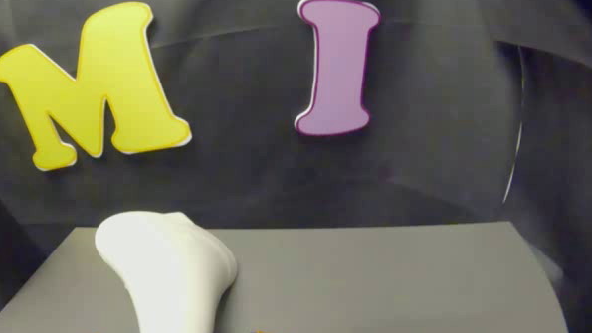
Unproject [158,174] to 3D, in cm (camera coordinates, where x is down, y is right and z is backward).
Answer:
(1.5, -26.7, -58.9)

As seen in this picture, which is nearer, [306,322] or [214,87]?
[306,322]

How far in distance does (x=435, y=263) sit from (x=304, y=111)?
415mm

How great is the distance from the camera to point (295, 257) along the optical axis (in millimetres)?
279

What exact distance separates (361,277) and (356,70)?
0.454 m

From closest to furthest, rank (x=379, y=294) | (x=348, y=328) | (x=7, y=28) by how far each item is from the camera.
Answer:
1. (x=348, y=328)
2. (x=379, y=294)
3. (x=7, y=28)

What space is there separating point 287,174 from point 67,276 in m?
0.474

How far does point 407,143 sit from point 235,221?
420 mm

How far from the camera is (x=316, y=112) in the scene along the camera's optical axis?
60.7cm

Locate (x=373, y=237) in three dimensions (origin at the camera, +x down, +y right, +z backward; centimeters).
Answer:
(7.4, 8.0, -30.5)

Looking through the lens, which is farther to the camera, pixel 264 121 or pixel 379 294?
pixel 264 121

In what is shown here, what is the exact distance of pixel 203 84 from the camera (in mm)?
537

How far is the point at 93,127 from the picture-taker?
512mm

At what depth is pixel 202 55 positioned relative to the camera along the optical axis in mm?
513

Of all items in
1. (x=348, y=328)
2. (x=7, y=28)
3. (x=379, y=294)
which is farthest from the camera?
(x=7, y=28)

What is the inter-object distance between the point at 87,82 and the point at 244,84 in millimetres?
286

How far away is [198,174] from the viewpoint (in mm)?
609

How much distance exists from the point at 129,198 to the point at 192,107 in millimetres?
259

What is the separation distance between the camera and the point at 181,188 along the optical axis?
61.3 cm

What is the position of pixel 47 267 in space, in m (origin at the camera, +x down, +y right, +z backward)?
(0.120, -0.257, -0.246)

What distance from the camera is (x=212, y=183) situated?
623 mm

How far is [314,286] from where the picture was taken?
0.242m

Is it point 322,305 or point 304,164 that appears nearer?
point 322,305
